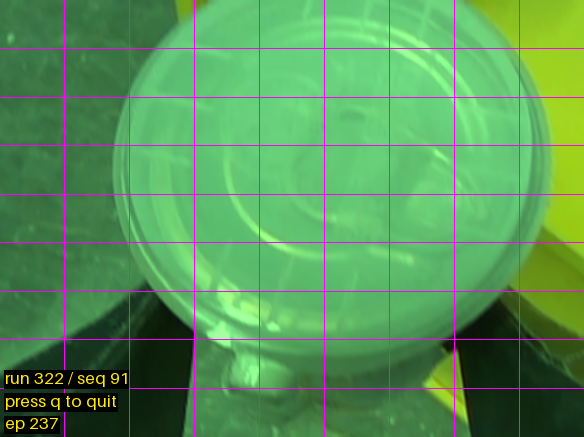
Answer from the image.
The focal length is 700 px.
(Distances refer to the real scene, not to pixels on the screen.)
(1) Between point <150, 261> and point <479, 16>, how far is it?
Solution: About 6.8 cm.
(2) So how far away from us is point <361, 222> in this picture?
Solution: About 10.3 cm.
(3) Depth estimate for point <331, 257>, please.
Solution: About 10.2 cm.
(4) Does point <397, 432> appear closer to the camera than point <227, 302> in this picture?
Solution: No.
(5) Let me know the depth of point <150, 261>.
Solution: About 10.5 cm.
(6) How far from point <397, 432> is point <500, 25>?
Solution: About 38.2 cm.
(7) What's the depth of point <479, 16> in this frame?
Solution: About 11.8 cm.
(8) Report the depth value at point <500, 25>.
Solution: About 30.0 cm.
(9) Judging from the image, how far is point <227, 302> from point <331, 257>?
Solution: About 1.6 cm.
